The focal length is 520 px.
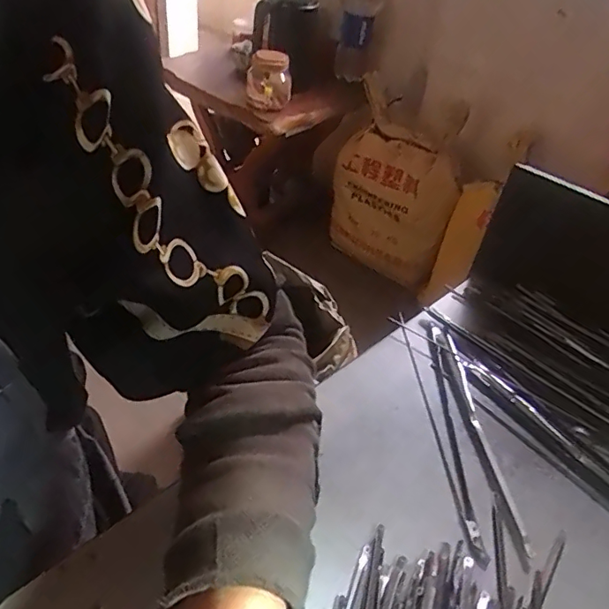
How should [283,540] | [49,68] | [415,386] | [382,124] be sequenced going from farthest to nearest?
1. [382,124]
2. [415,386]
3. [283,540]
4. [49,68]

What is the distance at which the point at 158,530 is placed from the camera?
28.6cm

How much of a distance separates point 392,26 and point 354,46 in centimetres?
11.5

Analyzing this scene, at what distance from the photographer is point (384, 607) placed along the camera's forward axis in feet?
0.86

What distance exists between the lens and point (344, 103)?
1.41m

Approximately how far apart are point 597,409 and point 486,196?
97.6 centimetres

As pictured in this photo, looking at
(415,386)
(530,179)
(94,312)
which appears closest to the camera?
(94,312)

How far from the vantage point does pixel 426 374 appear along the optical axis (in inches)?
15.41

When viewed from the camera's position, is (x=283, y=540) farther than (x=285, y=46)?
No

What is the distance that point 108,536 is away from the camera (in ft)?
0.93

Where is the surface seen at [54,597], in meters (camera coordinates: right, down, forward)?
(-0.126, 0.147, 0.262)

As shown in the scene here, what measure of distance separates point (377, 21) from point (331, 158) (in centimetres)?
39.8

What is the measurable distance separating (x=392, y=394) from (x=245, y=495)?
19.8cm

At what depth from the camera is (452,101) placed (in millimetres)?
1188

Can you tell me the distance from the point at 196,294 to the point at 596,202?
339 millimetres

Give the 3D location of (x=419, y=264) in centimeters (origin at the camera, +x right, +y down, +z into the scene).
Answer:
(33.2, -11.6, 149.8)

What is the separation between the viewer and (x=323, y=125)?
59.51 inches

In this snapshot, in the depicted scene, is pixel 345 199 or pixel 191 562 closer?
pixel 191 562

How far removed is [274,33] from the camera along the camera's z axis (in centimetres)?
121.3

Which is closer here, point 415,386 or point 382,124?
point 415,386

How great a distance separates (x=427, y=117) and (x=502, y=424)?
3.552ft

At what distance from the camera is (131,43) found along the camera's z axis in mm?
180

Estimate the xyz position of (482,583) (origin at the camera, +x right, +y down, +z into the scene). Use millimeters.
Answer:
(96, 151, 282)
